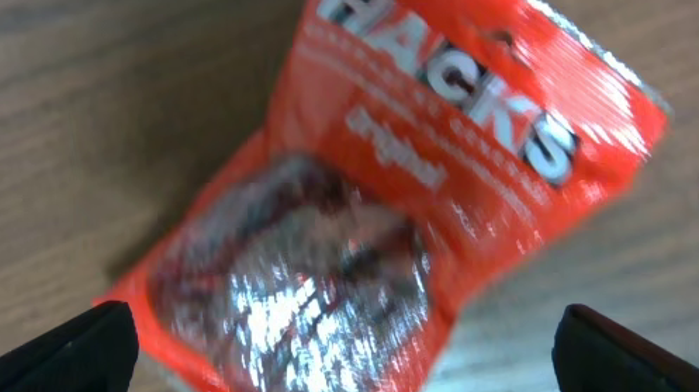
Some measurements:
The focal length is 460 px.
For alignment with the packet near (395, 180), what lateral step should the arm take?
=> Right 0.016 m.
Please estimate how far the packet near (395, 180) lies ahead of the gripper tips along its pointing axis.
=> Around 0.043 m.
